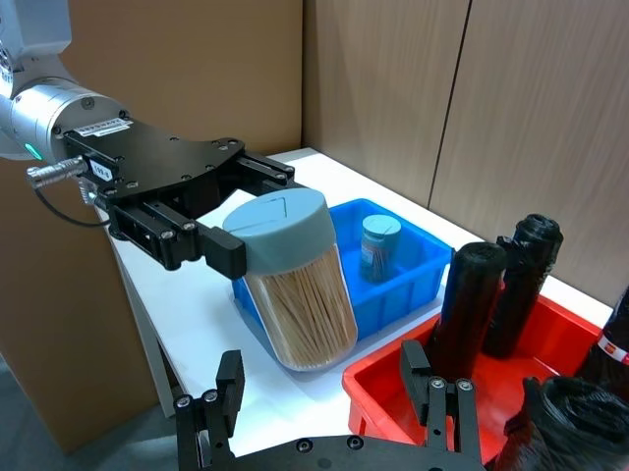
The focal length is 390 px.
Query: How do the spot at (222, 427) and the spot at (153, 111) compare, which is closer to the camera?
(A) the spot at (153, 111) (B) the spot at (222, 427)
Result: (B) the spot at (222, 427)
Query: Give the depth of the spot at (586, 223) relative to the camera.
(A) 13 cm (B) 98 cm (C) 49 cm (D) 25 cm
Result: (C) 49 cm
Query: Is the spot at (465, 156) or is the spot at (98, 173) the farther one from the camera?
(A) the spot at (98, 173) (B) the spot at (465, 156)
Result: (B) the spot at (465, 156)
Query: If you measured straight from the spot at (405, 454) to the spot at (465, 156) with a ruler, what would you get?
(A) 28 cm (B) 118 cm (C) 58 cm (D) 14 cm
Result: (C) 58 cm
